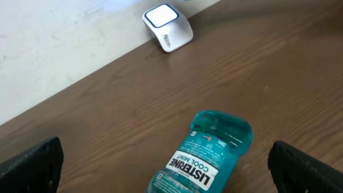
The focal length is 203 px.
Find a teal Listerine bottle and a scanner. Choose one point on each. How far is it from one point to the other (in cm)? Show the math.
Teal Listerine bottle: pixel (202, 158), depth ≈ 21.8 cm
Scanner: pixel (167, 25), depth ≈ 48.9 cm
Offset across the image ≈ 22.0 cm
Depth offset = 48.9 − 21.8 = 27.1 cm
Distance = √(offset across the image² + depth offset²) = √(22.0² + 27.1²) = 34.9 cm
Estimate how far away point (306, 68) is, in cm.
31.0
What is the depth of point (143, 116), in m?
0.360
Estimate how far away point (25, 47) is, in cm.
49.9
